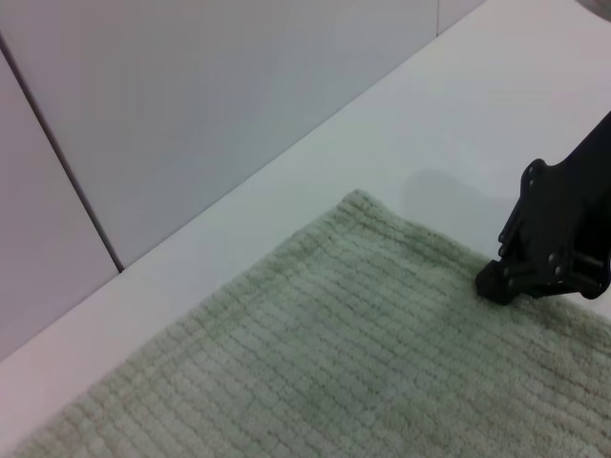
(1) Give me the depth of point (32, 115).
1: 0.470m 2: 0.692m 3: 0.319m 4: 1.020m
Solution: 3
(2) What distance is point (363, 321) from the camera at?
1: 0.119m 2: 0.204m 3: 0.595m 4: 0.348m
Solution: 4
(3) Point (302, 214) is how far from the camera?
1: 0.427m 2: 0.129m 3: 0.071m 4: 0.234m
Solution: 1
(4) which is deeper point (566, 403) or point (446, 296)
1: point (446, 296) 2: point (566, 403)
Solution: 1
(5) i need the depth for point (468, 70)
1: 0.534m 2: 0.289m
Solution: 1
